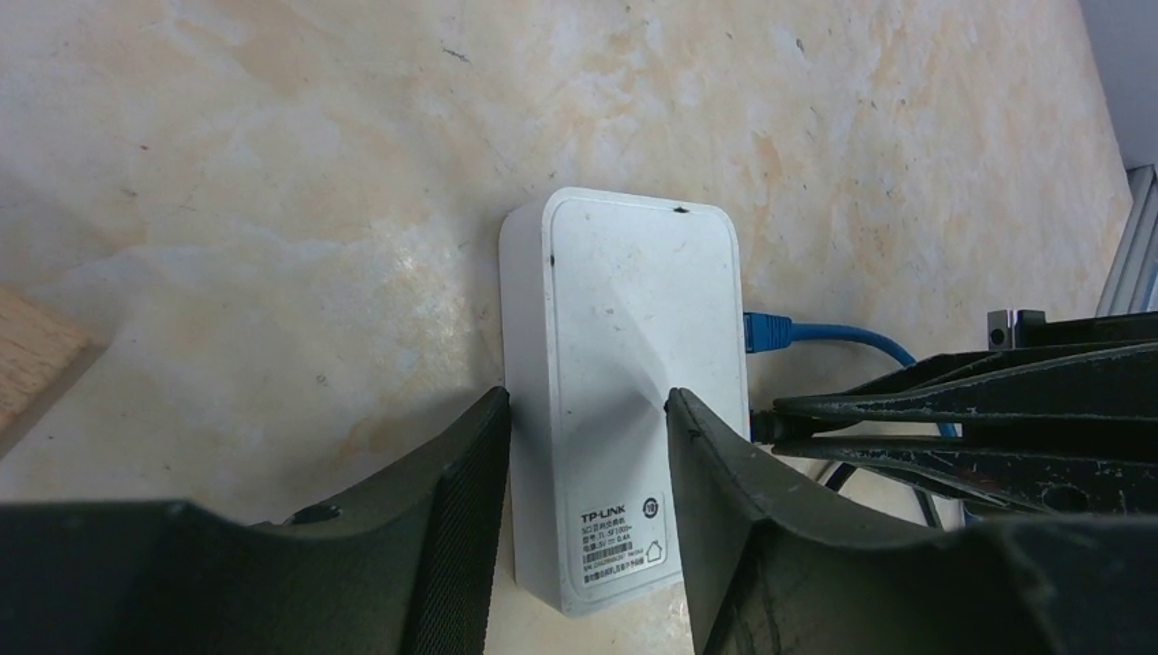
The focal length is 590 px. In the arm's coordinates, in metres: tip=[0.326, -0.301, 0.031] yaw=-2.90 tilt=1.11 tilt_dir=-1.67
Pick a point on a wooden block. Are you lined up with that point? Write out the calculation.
Wooden block: at (45, 344)
Where the gripper would land if lowered vertically: (588, 404)
Error right in the image ≈ -0.102 m
Error up in the image ≈ 0.007 m
Image right, in the arm's axes = (cos(yaw), sin(yaw)) = (cos(-2.90), sin(-2.90)) = (-0.971, -0.239)
Image up, in the arm's axes = (-sin(yaw), cos(yaw)) = (0.239, -0.971)
Move = error right × image right + error up × image up = -0.102 × (-0.971, -0.239) + 0.007 × (0.239, -0.971) = (0.101, 0.018) m
Target = tip + move = (0.326, -0.301) + (0.101, 0.018) = (0.427, -0.283) m
Distance to move = √(0.101² + 0.018²) = 0.103 m
Lined up (within 0.02 m)? 0.103 ≥ 0.02, so no
